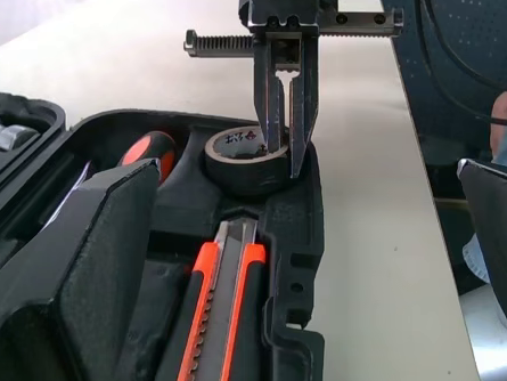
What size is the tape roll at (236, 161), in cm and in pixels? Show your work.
Actual size: about 4.3 cm
Opposite edges: (205, 161), (288, 161)
Apparent size = 288 - 205 = 83 px
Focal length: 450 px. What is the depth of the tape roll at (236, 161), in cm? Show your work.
Depth = focal length * actual size / apparent size = 450 * 4.3 / 83 = 23.3 cm
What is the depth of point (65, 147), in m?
0.244
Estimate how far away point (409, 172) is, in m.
0.283
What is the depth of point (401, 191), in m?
0.266
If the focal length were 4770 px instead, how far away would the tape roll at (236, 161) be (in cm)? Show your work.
Depth = focal length * actual size / apparent size = 4770 * 4.3 / 83 = 247.1 cm
